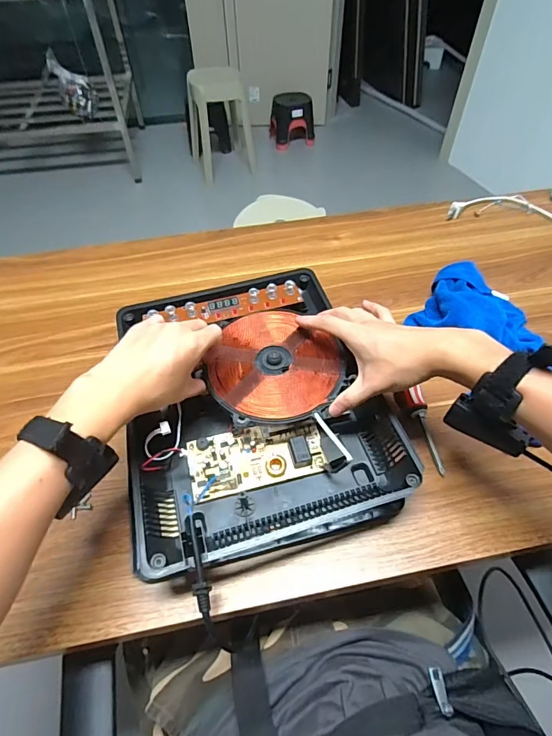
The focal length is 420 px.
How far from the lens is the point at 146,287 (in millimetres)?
654

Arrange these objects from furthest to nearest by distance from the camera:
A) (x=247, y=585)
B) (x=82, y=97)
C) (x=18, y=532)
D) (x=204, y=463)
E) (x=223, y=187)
1. (x=223, y=187)
2. (x=82, y=97)
3. (x=204, y=463)
4. (x=247, y=585)
5. (x=18, y=532)

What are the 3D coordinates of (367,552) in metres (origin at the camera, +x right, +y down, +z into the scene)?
(0.090, 0.181, 0.410)

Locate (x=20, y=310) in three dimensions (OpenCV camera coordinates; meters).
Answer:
(-0.378, -0.084, 0.616)

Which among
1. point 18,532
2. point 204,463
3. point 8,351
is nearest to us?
point 18,532

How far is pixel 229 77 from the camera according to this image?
7.556 ft

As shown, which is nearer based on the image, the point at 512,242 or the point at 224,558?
the point at 224,558

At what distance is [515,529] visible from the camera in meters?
0.419

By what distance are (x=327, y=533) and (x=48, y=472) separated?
26.7 cm

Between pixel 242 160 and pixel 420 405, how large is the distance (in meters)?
2.527

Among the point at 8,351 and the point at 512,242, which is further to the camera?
the point at 512,242

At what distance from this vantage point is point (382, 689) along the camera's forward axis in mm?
408

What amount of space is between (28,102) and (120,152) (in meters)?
0.496

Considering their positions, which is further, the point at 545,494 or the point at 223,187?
the point at 223,187

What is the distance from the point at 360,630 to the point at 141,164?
2.505 m

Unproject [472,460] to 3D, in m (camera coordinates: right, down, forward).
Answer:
(0.219, 0.103, 0.465)

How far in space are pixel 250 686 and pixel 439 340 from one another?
38.9cm

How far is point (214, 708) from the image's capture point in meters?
0.436

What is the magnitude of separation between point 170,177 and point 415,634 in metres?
2.537

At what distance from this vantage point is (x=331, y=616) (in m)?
0.494

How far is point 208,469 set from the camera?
16.86 inches

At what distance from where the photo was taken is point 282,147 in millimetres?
2646

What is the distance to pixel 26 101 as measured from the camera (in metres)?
2.142
